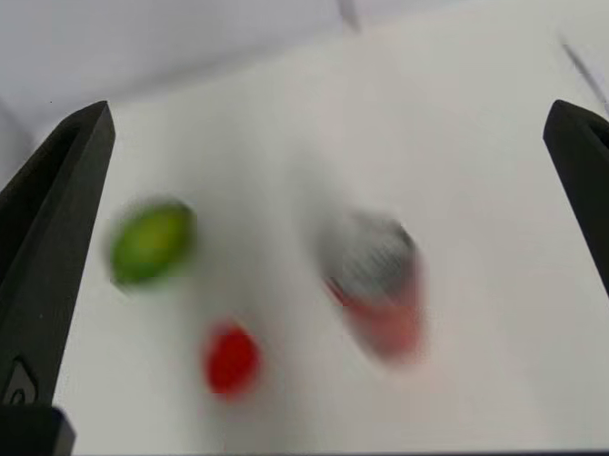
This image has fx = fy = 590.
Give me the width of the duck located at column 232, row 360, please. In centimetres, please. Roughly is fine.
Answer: 4
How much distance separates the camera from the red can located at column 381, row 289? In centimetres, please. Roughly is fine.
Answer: 35
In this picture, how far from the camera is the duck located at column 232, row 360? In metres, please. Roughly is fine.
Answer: 0.47
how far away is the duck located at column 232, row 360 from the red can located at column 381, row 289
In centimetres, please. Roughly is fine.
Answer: 18
